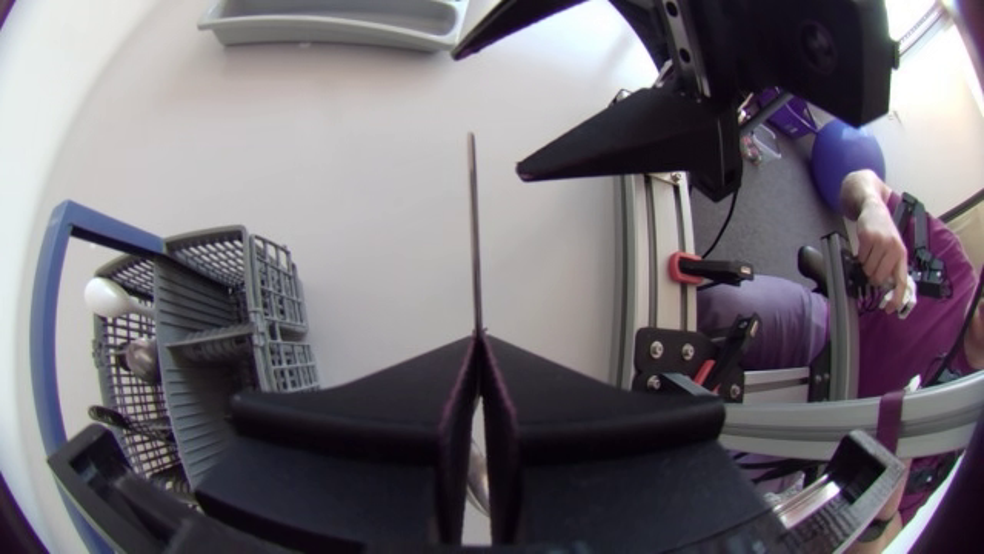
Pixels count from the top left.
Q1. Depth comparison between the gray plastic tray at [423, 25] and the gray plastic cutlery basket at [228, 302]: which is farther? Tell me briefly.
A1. The farther one is the gray plastic tray.

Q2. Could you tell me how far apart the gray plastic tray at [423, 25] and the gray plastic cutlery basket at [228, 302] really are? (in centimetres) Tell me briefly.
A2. 38.9 cm or so.

